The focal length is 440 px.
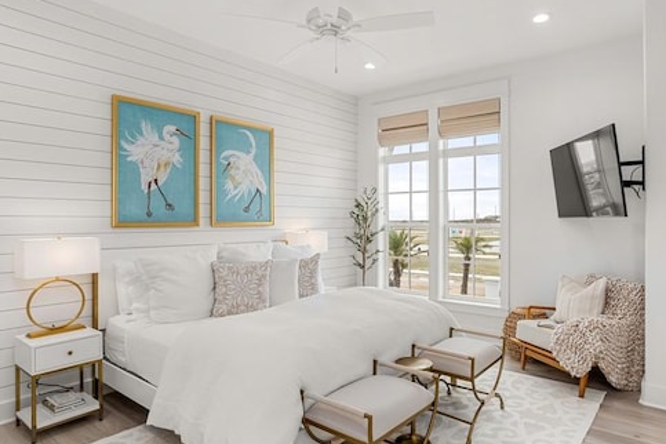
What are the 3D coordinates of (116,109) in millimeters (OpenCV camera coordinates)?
(-1652, -862, 3489)

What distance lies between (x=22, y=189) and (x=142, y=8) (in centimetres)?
159

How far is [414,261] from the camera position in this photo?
539 cm

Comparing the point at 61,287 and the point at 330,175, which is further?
the point at 330,175

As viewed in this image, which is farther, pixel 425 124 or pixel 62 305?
pixel 425 124

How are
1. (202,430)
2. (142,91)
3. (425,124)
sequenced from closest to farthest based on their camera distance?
(202,430), (142,91), (425,124)

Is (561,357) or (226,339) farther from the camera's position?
(561,357)

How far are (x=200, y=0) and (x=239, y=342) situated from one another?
251 centimetres

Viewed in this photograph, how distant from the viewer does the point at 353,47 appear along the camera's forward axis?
4001 mm

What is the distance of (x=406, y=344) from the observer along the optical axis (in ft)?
9.42

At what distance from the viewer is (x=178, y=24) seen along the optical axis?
370 centimetres

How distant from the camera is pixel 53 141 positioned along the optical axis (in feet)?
10.5

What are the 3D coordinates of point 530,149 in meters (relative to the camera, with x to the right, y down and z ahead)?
(2.02, -0.74, 4.32)

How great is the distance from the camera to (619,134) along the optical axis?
3.80 metres

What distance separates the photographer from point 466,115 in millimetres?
4761

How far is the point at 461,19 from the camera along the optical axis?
3465 millimetres

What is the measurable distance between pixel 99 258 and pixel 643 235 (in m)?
4.40

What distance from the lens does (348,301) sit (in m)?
3.20

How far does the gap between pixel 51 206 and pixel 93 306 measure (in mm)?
786

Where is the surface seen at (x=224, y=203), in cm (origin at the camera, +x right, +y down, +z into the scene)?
(-102, -17, 424)

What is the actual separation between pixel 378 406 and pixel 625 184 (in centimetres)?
264

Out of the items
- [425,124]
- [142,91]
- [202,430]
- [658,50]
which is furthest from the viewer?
[425,124]

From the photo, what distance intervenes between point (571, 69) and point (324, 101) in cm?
269
